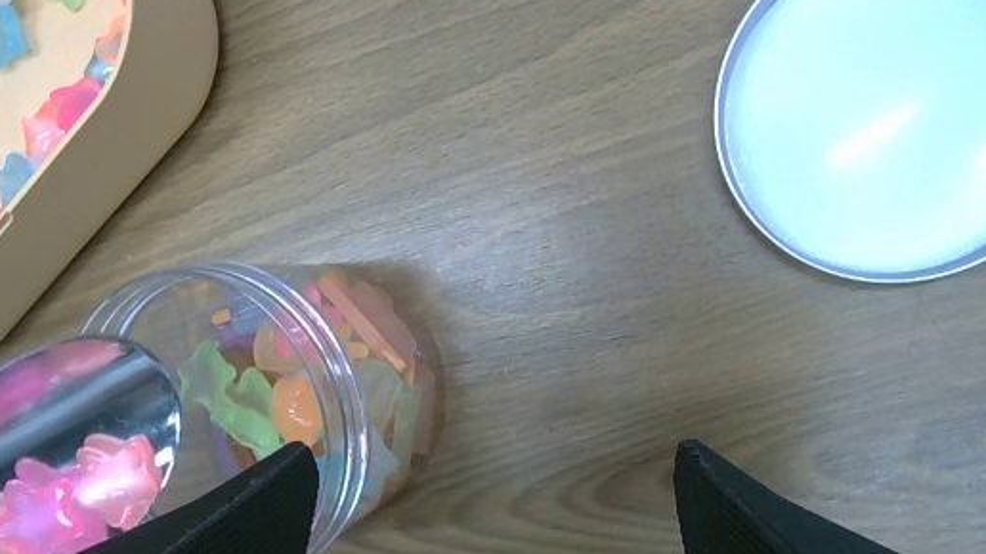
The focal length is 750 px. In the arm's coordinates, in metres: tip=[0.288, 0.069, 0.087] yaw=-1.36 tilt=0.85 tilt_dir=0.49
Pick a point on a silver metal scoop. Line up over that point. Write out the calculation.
Silver metal scoop: at (71, 390)
Going straight down, the gripper lands at: (577, 411)
Error right in the picture ~ -0.087 m
Error up in the picture ~ 0.015 m
Picture right, in the arm's axes = (cos(yaw), sin(yaw)) = (cos(-1.36), sin(-1.36)) = (0.209, -0.978)
Picture up, in the arm's axes = (-sin(yaw), cos(yaw)) = (0.978, 0.209)
Move = error right * picture right + error up * picture up = -0.087 * (0.209, -0.978) + 0.015 * (0.978, 0.209) = (-0.004, 0.088) m
Target = tip + move = (0.288, 0.069) + (-0.004, 0.088) = (0.284, 0.157) m
Distance to move = sqrt((-0.004)**2 + 0.088**2) = 0.088 m
Already lined up (within 0.02 m)? 0.088 >= 0.02, so no
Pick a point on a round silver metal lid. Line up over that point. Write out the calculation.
Round silver metal lid: at (912, 94)
Going straight down, the gripper lands at: (577, 411)
Error right in the picture ~ 0.087 m
Error up in the picture ~ 0.081 m
Picture right, in the arm's axes = (cos(yaw), sin(yaw)) = (cos(-1.36), sin(-1.36)) = (0.209, -0.978)
Picture up, in the arm's axes = (-sin(yaw), cos(yaw)) = (0.978, 0.209)
Move = error right * picture right + error up * picture up = 0.087 * (0.209, -0.978) + 0.081 * (0.978, 0.209) = (0.097, -0.068) m
Target = tip + move = (0.288, 0.069) + (0.097, -0.068) = (0.385, 0.001) m
Distance to move = sqrt(0.097**2 + (-0.068)**2) = 0.118 m
Already lined up (within 0.02 m)? 0.118 >= 0.02, so no
